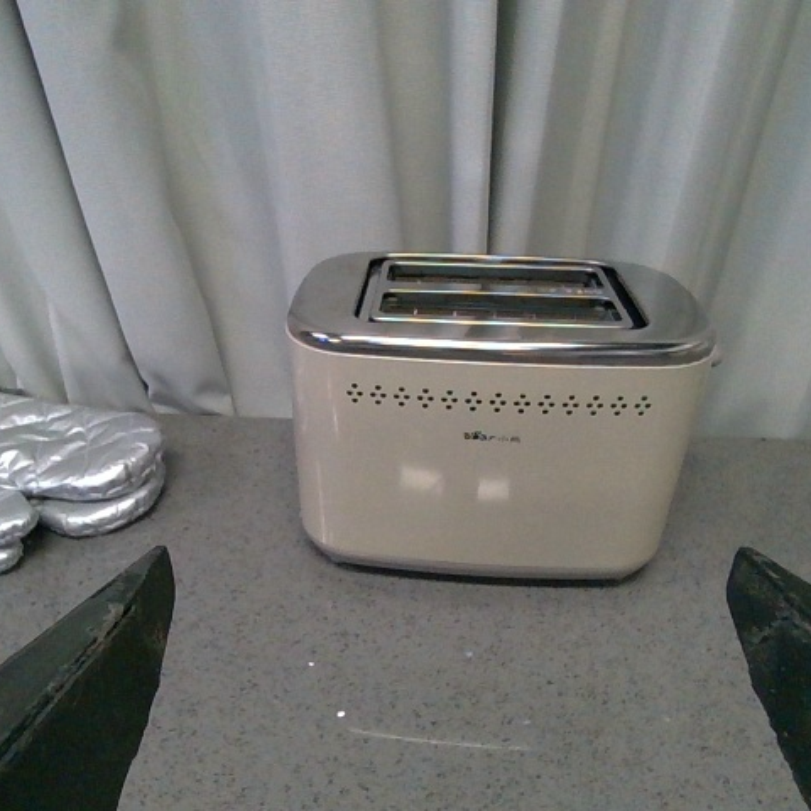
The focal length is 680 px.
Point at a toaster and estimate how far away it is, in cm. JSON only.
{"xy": [495, 409], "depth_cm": 38.1}
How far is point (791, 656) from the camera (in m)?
0.085
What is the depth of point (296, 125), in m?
0.493
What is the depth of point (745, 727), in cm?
36.5
